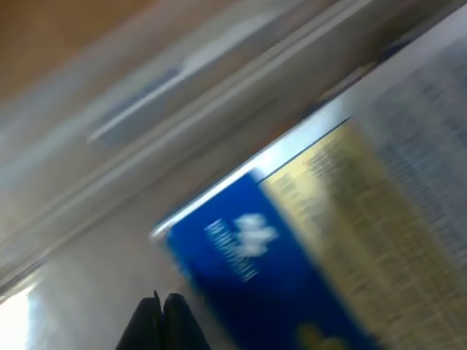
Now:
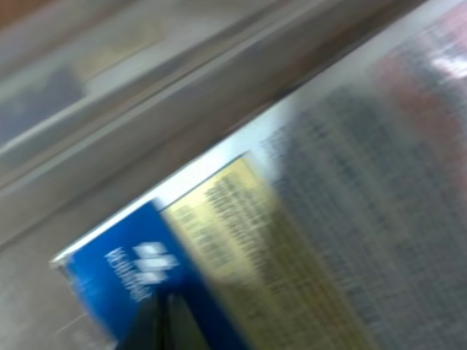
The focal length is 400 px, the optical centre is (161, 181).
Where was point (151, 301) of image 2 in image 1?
on the gripper
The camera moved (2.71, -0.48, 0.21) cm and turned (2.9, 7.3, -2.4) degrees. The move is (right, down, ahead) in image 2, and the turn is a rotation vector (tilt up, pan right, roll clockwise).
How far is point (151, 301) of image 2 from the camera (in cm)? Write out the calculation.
Match in image 1: it moves with the camera, so can't triangulate
Depth ≈ 9.3 cm
